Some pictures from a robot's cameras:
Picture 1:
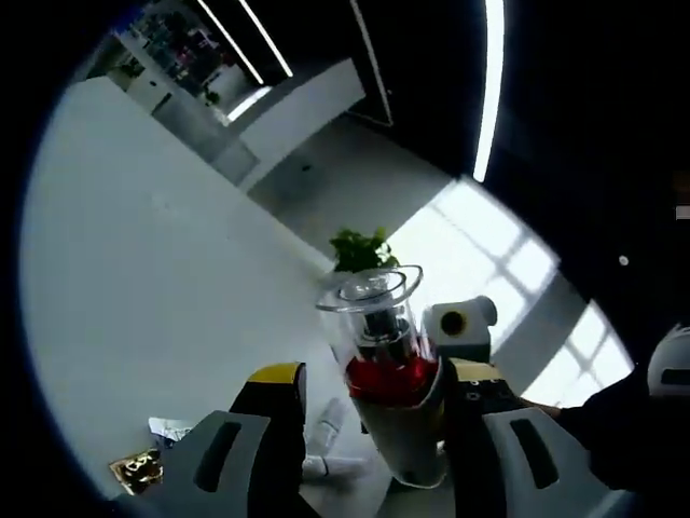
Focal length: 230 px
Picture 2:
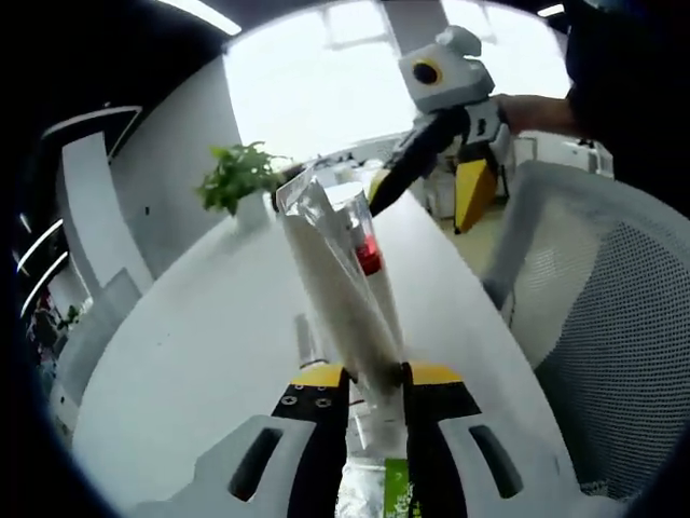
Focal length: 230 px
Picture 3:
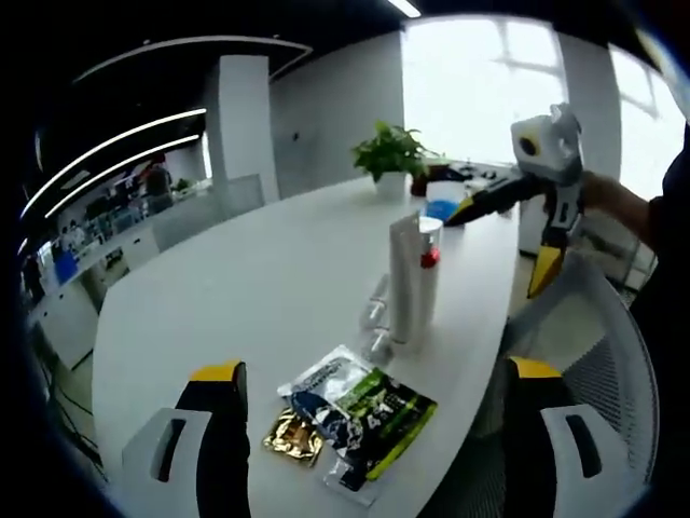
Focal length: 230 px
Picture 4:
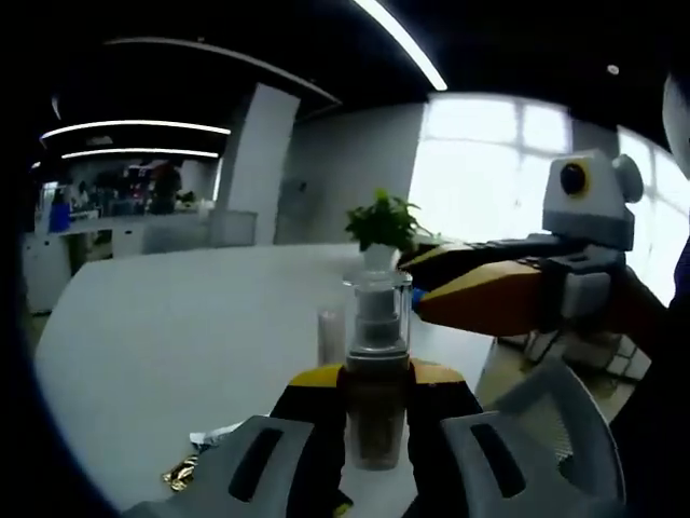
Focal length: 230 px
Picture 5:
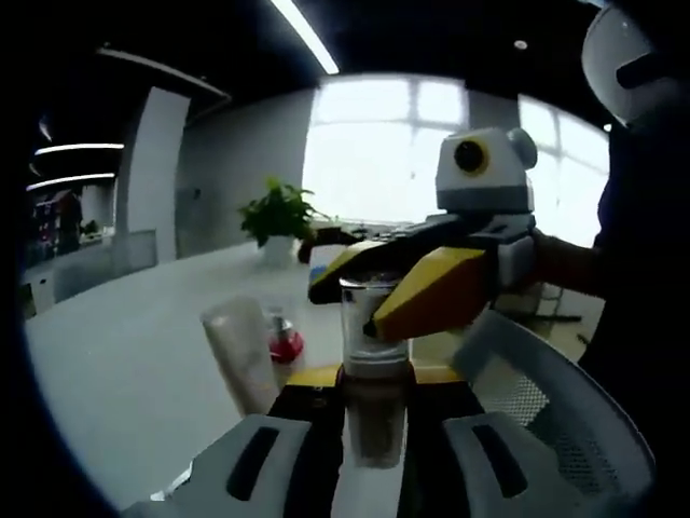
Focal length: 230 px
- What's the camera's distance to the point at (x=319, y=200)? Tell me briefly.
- Maybe 228 centimeters.
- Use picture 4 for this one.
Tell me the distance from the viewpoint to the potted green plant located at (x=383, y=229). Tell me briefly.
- About 97 centimeters from the camera.
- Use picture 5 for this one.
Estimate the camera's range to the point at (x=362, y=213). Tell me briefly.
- Somewhere near 227 centimeters.
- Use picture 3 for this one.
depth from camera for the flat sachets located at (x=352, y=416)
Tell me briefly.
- Approximately 21 centimeters.
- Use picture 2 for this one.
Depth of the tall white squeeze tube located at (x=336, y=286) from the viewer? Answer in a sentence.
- It's roughly 8 centimeters from the lens.
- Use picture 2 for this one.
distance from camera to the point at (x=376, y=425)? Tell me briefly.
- 15 centimeters or so.
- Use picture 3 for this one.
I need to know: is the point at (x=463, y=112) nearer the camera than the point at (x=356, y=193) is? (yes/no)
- no
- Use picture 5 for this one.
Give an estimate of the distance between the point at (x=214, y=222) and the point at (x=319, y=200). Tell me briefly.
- ~145 centimeters
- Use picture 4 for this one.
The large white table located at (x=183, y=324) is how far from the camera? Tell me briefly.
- 35 centimeters from the camera.
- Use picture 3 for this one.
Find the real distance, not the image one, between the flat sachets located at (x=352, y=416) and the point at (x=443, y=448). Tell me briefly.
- Roughly 11 centimeters in a straight line.
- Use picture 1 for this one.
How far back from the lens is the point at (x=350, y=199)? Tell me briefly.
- About 269 centimeters from the camera.
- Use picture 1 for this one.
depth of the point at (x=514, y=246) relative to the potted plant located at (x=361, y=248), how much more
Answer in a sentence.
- Depth difference is 122 centimeters.
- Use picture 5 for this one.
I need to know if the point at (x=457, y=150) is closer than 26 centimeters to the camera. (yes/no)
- yes
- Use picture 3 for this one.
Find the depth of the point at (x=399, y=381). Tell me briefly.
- Looks like 26 centimeters.
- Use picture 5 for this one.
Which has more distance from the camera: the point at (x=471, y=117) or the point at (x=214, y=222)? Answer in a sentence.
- The point at (x=214, y=222) lies farther out.
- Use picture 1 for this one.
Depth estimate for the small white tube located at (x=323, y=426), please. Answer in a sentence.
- Its depth is about 23 centimeters.
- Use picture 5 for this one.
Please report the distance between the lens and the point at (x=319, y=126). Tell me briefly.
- About 211 centimeters.
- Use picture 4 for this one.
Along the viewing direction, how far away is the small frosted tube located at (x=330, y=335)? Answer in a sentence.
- Its depth is about 17 centimeters.
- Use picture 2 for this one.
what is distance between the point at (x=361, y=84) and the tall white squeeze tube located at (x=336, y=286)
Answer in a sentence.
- My estimate is 233 centimeters.
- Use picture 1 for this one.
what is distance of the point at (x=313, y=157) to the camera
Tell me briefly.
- 296 centimeters or so.
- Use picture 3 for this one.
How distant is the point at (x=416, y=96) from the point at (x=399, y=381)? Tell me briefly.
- Approximately 250 centimeters.
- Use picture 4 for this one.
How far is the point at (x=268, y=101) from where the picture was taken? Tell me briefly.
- Close to 203 centimeters.
